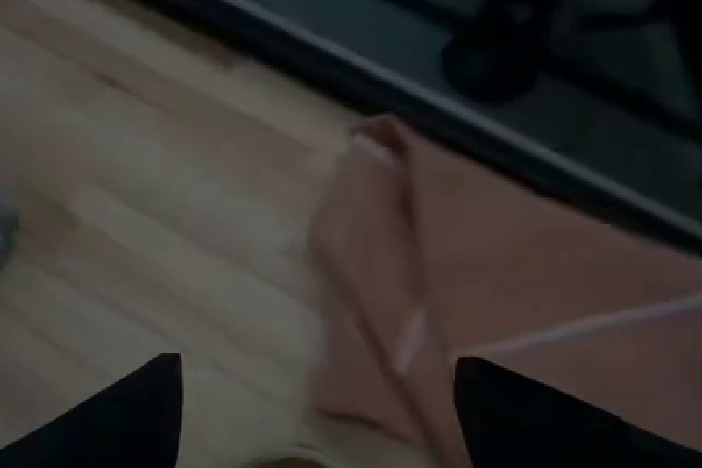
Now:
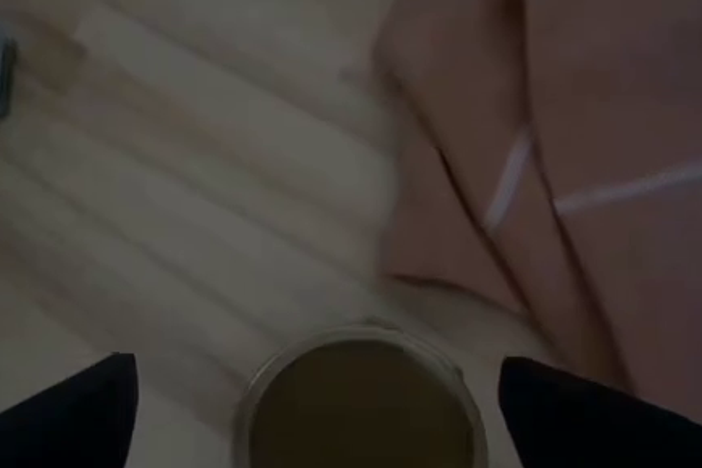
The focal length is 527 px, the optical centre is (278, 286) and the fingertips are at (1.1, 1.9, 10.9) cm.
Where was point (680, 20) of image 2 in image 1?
[531, 227]
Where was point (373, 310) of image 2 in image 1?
[304, 438]
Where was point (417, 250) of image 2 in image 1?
[340, 390]
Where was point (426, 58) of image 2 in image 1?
[345, 240]
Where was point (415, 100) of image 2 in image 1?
[339, 272]
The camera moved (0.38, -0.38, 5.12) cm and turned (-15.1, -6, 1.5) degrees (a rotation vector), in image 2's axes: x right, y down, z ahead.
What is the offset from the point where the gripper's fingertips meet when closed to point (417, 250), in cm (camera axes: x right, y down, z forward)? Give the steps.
Same point in image 1: (340, 390)
Lens distortion: small
With the camera's turn undone = (340, 390) rotated by (15.1, 6, -1.5) degrees = (397, 248)
Parallax in x = 397 - 417 = -20 px
Pixels from centre = 397 - 278 = 119 px
Depth = (focal length * move right - pixels from centre * move ahead) / parallax = (527 * 0.38 - 119 * 5.12) / (-20) = (200.26 - 609.28) / (-20) = -409.02 / (-20) = 20.5 cm
Right of the camera = (x - centre x) * depth / focal length = (417 - 278) * 20.5 / 527 = 5.4 cm
Down from the camera = (y - centre y) * depth / focal length = (250 - 286) * 20.5 / 527 = -1.4 cm
Offset = (right, down, depth) - fingertips = (5.4, -1.4, 20.5) - (1.1, 1.9, 10.9) = (4.3, -3.3, 9.6) cm
Would closing now pinch that exact spot? no
